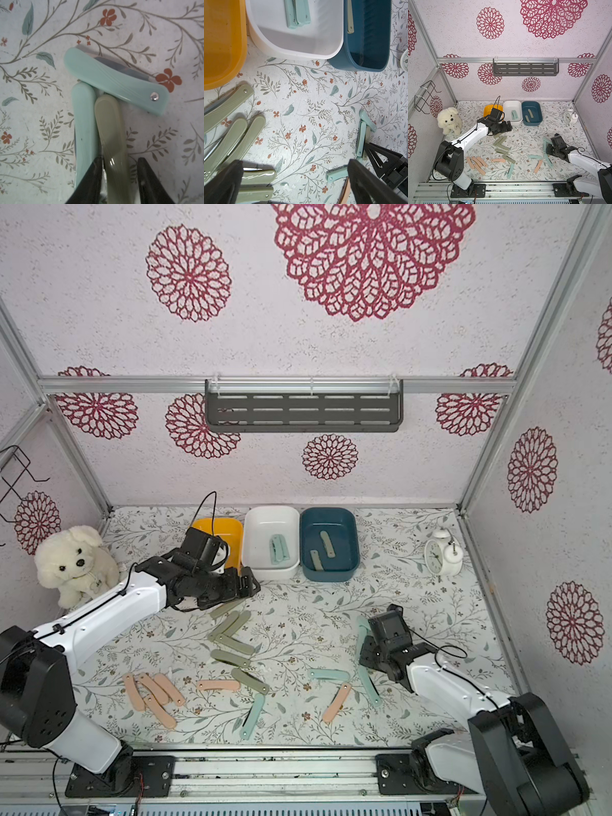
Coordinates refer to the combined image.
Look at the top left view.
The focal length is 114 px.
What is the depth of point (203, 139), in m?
0.09
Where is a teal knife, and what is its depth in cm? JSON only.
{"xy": [84, 114], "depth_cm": 10.5}
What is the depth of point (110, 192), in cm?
9.4
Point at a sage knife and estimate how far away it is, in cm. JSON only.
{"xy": [109, 123], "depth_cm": 9.6}
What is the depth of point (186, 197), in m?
0.09
